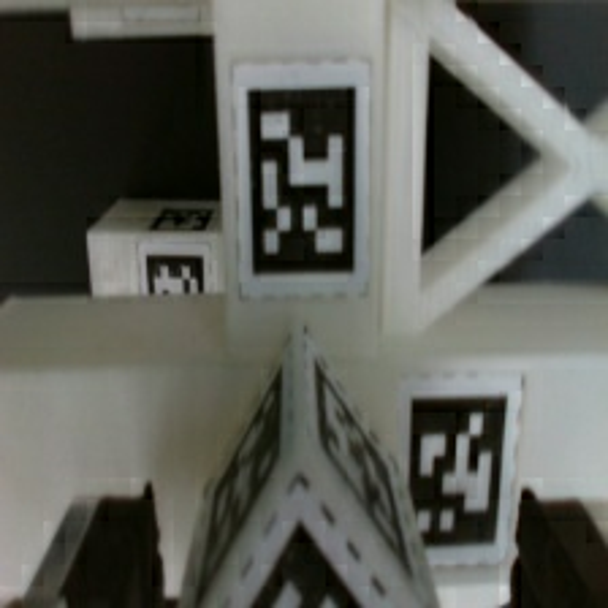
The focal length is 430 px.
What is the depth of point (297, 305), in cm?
8.4
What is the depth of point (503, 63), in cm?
8.4
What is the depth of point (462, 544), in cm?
9.3
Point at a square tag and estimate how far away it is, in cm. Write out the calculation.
Position in the image: (302, 128)
Edges: (240, 180), (367, 180)
Span in pixels = 367 − 240 = 127 px
Physical span ≈ 2.4 cm
Distance = focal length × physical span ÷ span in pixels = 430 × 2.4 ÷ 127 = 8.1 cm
